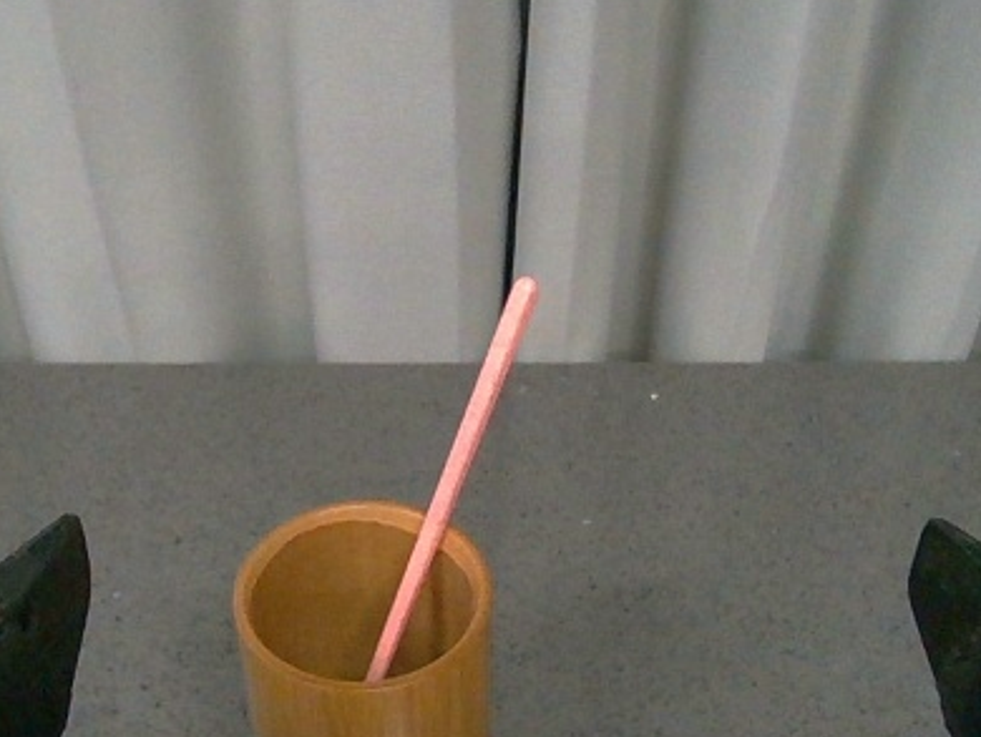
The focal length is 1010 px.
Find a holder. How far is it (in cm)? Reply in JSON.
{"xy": [365, 710], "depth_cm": 28.3}
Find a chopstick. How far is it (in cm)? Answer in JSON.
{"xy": [454, 469], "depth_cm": 32.3}
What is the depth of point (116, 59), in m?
0.565
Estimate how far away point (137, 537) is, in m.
0.521
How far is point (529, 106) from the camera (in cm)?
58.3
